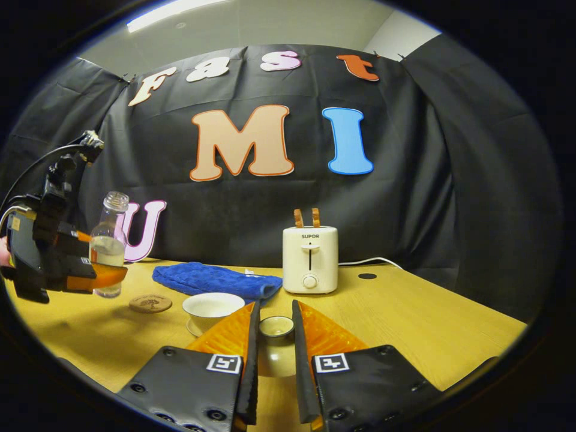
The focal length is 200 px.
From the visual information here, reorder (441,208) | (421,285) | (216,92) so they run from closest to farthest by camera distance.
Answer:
(421,285) < (441,208) < (216,92)

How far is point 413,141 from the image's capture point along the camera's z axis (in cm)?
59.1

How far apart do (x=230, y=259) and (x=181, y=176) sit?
1.409 ft

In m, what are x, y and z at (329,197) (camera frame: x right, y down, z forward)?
(0.147, -0.077, 0.677)

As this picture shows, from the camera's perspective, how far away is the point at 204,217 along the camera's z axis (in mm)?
699

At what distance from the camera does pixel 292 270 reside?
429mm

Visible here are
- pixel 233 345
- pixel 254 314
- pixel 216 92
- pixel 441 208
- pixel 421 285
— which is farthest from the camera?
pixel 216 92

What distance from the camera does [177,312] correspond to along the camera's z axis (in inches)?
10.94

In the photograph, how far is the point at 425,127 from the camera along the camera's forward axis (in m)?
0.578

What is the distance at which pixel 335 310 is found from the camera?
0.324m

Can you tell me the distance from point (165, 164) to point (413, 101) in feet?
3.777

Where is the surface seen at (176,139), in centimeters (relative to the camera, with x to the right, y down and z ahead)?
(-47.6, -38.0, 67.1)

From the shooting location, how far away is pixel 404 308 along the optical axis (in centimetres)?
27.9

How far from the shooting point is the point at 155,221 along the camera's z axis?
65.7cm

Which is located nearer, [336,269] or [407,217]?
[336,269]

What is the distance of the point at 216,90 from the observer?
67.5cm

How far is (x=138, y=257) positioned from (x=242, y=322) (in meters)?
0.779

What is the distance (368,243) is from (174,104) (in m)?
1.116

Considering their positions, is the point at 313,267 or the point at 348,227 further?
the point at 348,227

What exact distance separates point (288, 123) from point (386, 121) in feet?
1.368

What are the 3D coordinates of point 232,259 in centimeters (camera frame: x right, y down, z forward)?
(-21.8, 19.5, 72.1)

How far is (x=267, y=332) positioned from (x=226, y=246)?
655 millimetres

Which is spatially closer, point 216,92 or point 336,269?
point 336,269
